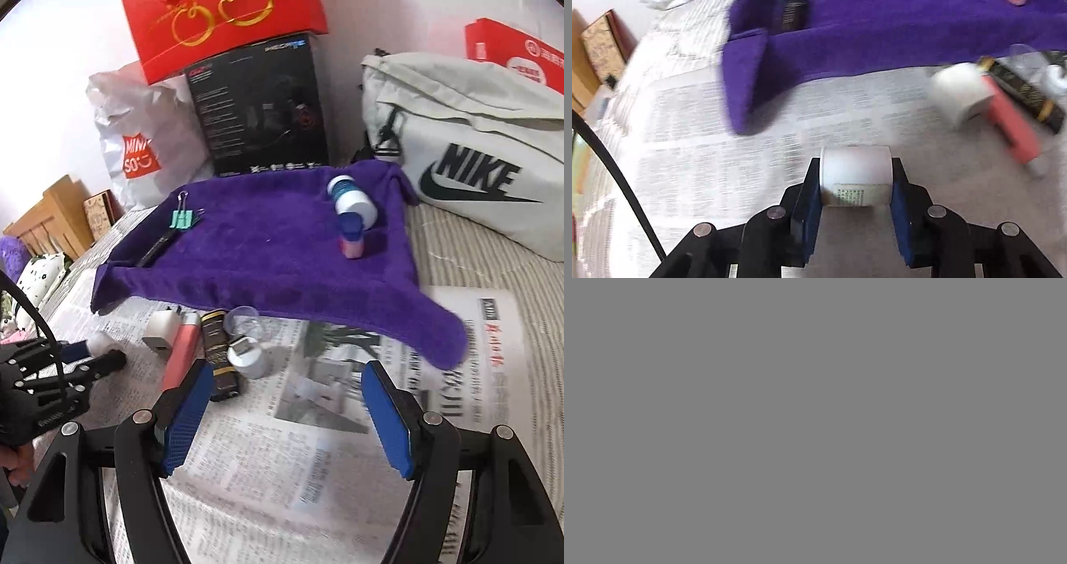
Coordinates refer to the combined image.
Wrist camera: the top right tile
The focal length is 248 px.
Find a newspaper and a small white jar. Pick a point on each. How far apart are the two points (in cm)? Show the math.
Newspaper: at (697, 145), depth ≈ 14.1 cm
Small white jar: at (853, 178), depth ≈ 10.0 cm
Offset across the image ≈ 10.5 cm
Depth offset = 14.1 - 10.0 = 4.1 cm
Total distance = sqrt(offset across the image^2 + depth offset^2) = sqrt(10.5^2 + 4.1^2) = 11.3 cm
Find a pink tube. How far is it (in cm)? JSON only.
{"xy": [1014, 125], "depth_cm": 12.5}
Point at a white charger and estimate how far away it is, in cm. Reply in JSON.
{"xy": [957, 93], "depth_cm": 12.7}
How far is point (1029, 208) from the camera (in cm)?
10.3
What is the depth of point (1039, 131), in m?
0.131
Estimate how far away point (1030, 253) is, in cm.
5.1
